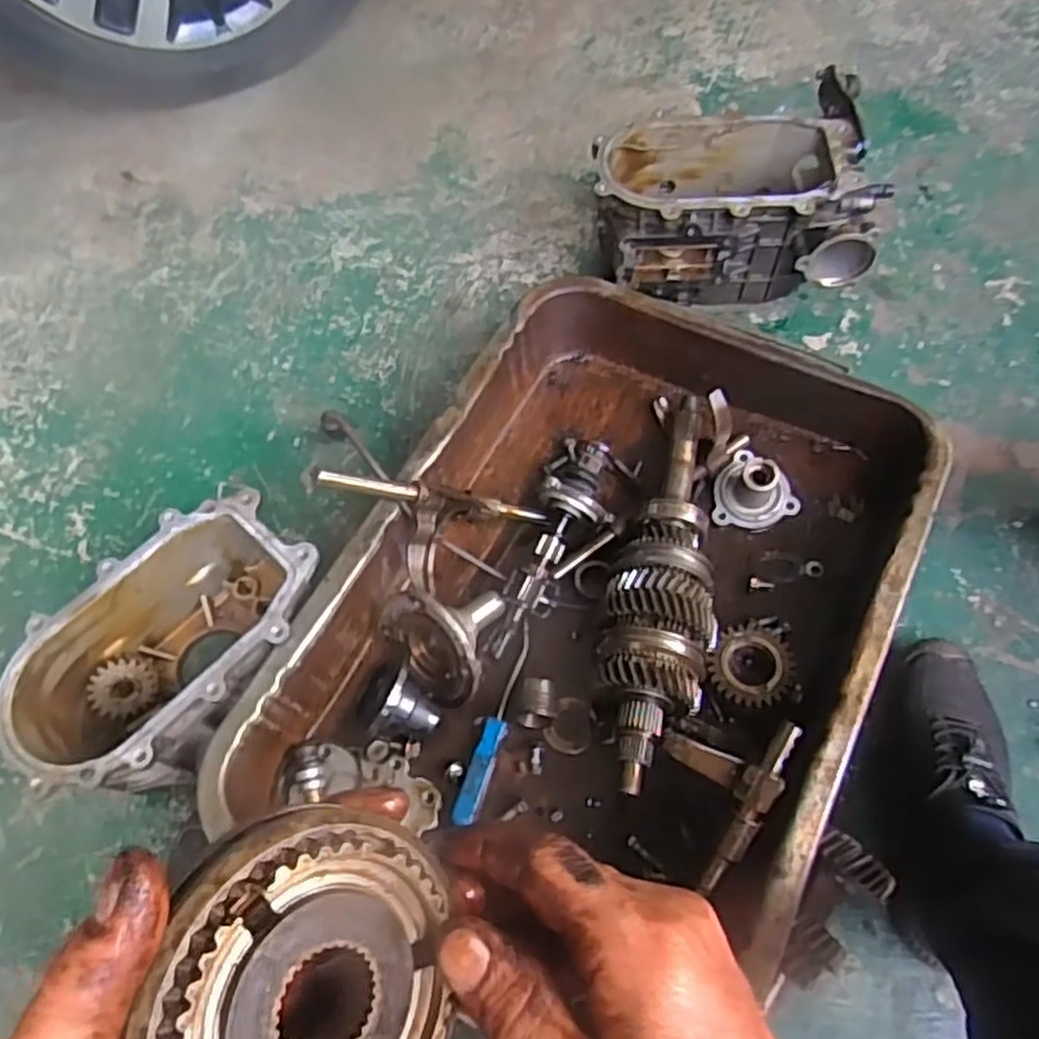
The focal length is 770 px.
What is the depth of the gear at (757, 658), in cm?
69.8
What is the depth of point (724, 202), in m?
0.808
